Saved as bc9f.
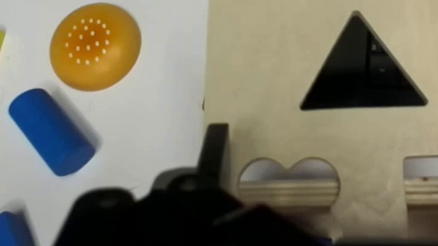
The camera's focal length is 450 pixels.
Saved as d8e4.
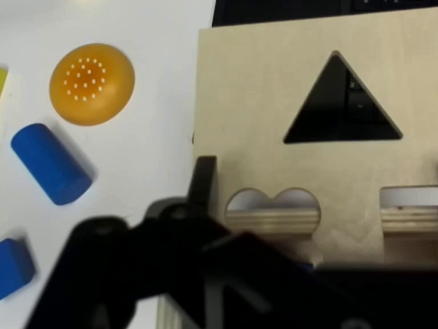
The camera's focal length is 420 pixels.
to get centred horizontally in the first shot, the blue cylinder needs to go right.
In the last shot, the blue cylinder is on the left.
